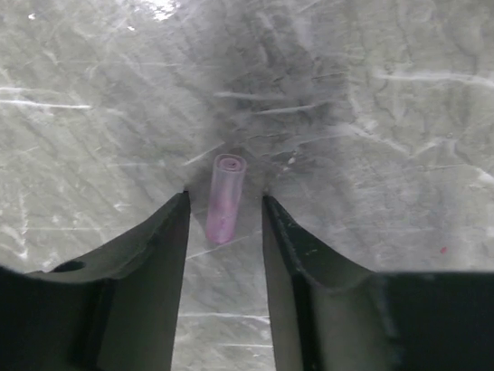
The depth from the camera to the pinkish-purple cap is 15 cm.
